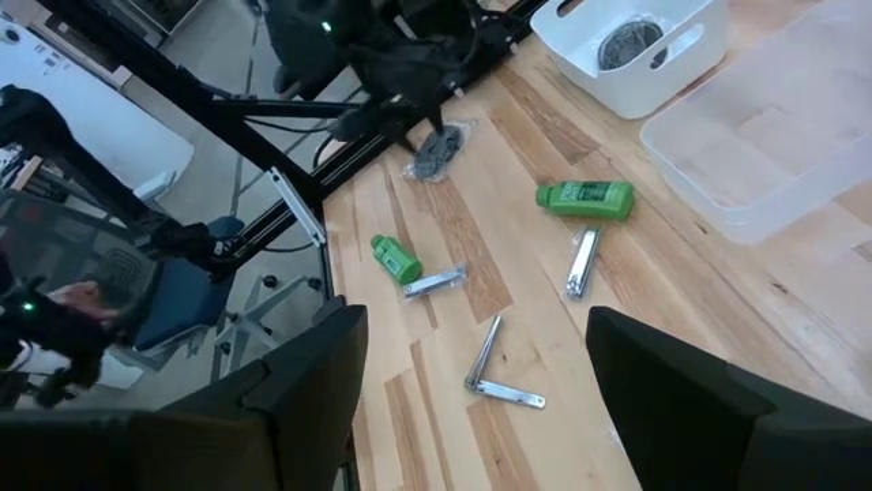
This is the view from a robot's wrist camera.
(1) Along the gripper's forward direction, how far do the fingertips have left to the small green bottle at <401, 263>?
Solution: 41.6 cm.
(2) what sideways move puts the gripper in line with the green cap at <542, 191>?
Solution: Right by 10.8 cm.
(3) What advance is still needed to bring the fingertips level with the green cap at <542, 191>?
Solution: 38.3 cm.
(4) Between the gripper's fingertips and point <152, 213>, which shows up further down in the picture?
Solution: The gripper's fingertips.
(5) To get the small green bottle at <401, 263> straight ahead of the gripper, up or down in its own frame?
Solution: Down.
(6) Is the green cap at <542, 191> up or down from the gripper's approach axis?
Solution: Down.
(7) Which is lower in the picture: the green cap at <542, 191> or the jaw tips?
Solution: The jaw tips.
